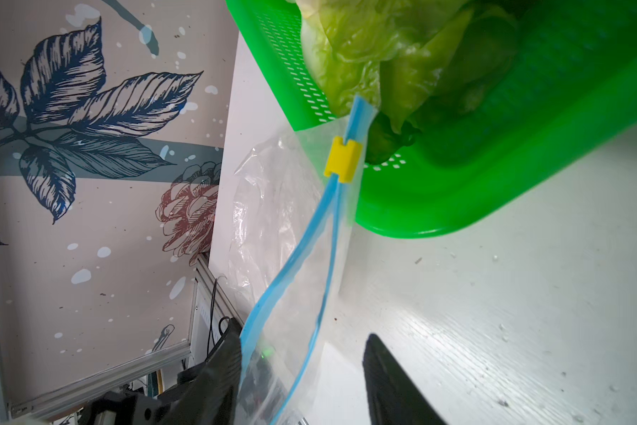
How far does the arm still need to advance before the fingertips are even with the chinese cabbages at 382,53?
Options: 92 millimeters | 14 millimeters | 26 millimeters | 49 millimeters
92 millimeters

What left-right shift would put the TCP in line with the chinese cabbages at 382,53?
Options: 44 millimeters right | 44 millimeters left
44 millimeters right

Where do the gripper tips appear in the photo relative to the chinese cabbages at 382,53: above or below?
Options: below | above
below

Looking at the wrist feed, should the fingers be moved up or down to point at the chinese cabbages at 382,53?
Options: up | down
up

